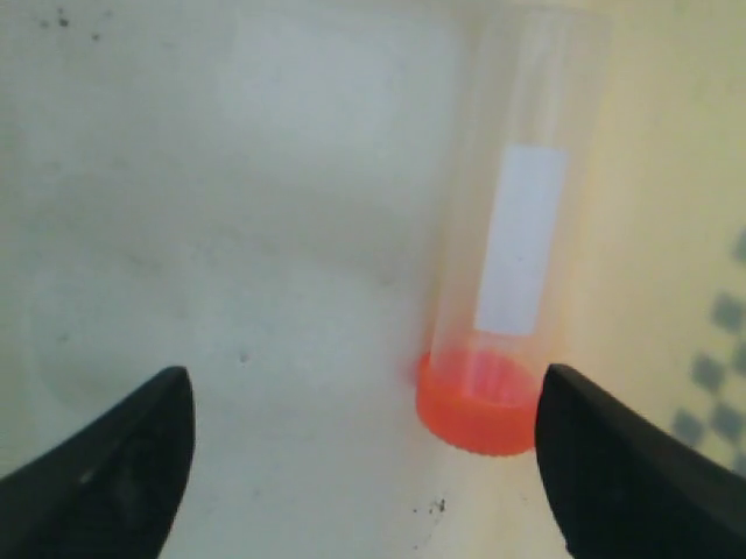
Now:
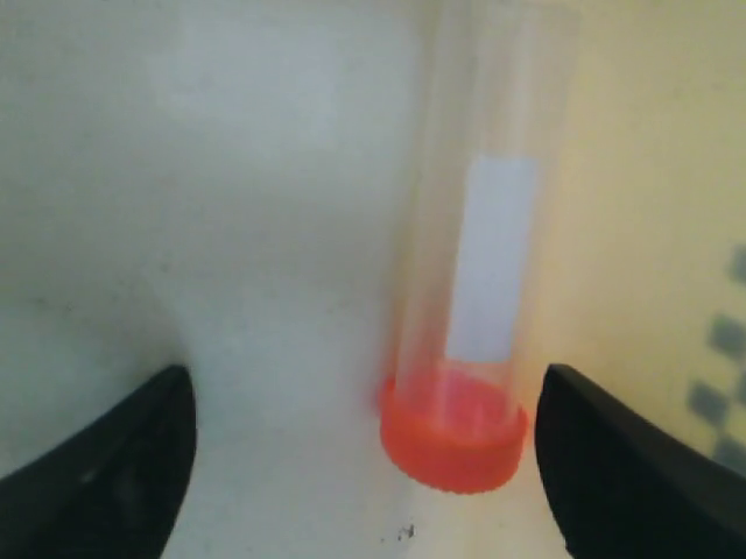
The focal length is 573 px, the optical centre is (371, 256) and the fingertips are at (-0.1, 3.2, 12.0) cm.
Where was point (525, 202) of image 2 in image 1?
[551, 190]
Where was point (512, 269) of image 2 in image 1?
[538, 251]
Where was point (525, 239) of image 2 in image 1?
[551, 224]
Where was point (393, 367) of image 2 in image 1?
[428, 344]
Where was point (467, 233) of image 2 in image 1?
[498, 216]
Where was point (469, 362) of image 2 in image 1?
[496, 334]
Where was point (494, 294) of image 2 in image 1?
[521, 273]
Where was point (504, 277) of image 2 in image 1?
[530, 258]
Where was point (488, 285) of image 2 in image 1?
[516, 265]
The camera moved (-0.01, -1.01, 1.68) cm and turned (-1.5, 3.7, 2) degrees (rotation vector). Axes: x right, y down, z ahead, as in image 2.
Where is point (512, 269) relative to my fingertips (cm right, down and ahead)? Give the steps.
In image 1: (538, 251)
Lens distortion: small
Corrected for the turn = (538, 251) rotated by (1.5, -3.7, -2) degrees = (498, 231)
Disparity in y = 231 - 269 = -38 px
Pixels from centre = 231 - 256 = -25 px
Depth = (focal length * move down - pixels from centre * move ahead) / disparity = (573 * (-1.01) - (-25) * 1.68) / (-38) = (-578.73 - (-42)) / (-38) = -536.73 / (-38) = 14.1 cm
Right of the camera = (x - centre x) * depth / focal length = (512 - 371) * 14.1 / 573 = 3.5 cm
Down from the camera = (y - centre y) * depth / focal length = (269 - 256) * 14.1 / 573 = 0.3 cm
Offset = (right, down, depth) - fingertips = (3.5, 0.3, 14.1) - (-0.1, 3.2, 12.0) = (3.6, -2.9, 2.1) cm
Is that point where the fingertips would close? no
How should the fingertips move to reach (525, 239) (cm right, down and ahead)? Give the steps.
In image 1: (551, 224)
Lens distortion: small
Corrected for the turn = (551, 224) rotated by (1.5, -3.7, -2) degrees = (510, 204)
Disparity in y = 204 - 239 = -35 px
Pixels from centre = 204 - 256 = -52 px
Depth = (focal length * move down - pixels from centre * move ahead) / disparity = (573 * (-1.01) - (-52) * 1.68) / (-35) = (-578.73 - (-87.36)) / (-35) = -491.37 / (-35) = 14.0 cm
Right of the camera = (x - centre x) * depth / focal length = (525 - 371) * 14.0 / 573 = 3.8 cm
Down from the camera = (y - centre y) * depth / focal length = (239 - 256) * 14.0 / 573 = -0.4 cm
Offset = (right, down, depth) - fingertips = (3.8, -0.4, 14.0) - (-0.1, 3.2, 12.0) = (3.9, -3.6, 2.0) cm
Is that point where the fingertips would close? no
